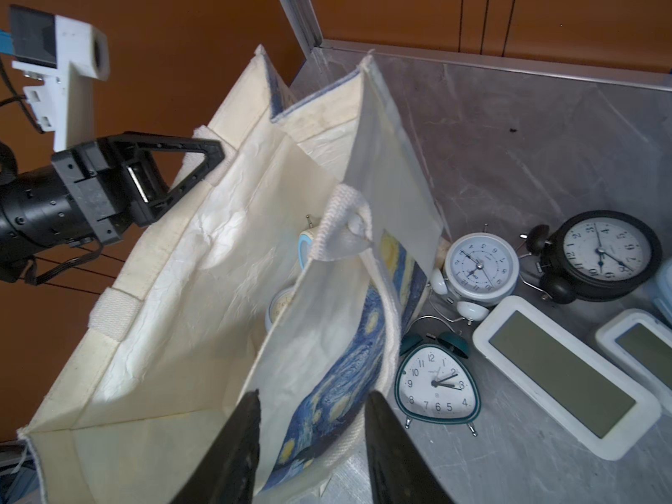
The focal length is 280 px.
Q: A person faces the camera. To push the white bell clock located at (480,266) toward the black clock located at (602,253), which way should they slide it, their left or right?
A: left
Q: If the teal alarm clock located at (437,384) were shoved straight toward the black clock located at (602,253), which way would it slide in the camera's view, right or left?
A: right
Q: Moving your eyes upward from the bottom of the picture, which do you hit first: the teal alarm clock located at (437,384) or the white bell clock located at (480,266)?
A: the teal alarm clock
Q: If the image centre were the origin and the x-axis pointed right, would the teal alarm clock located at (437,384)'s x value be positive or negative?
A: positive
